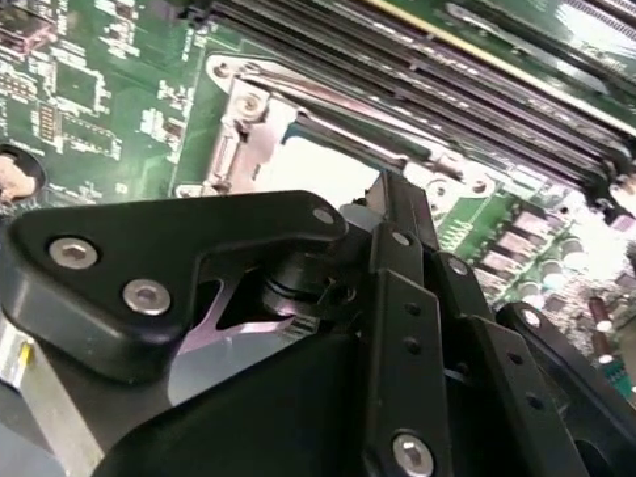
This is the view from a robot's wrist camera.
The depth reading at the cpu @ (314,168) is 0.177 m.
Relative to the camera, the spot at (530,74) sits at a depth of 0.119 m.
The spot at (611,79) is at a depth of 0.140 m.
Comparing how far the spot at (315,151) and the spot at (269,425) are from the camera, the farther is the spot at (315,151).
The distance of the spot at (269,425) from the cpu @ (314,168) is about 0.120 m.
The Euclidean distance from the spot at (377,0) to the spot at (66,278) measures 0.086 m.
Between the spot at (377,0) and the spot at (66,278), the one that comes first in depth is the spot at (66,278).
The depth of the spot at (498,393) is 0.080 m.
